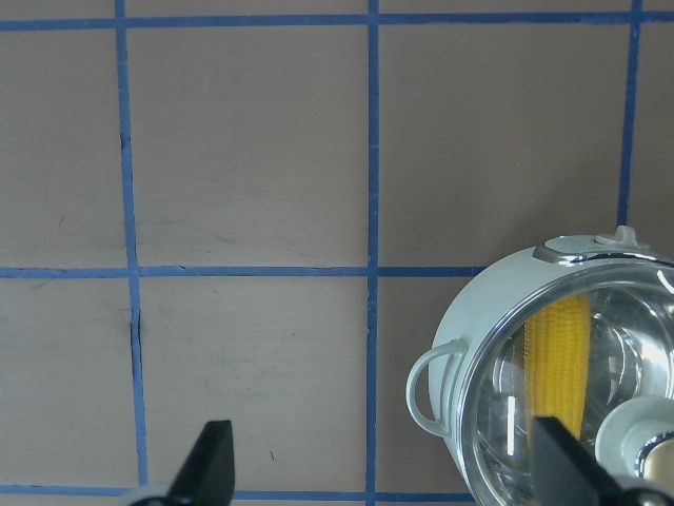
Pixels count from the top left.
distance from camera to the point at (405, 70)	18.2 in.
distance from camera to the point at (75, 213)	19.1 in.
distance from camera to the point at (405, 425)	19.6 in.
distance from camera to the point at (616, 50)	17.9 in.
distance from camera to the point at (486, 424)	16.7 in.
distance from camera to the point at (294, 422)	19.7 in.
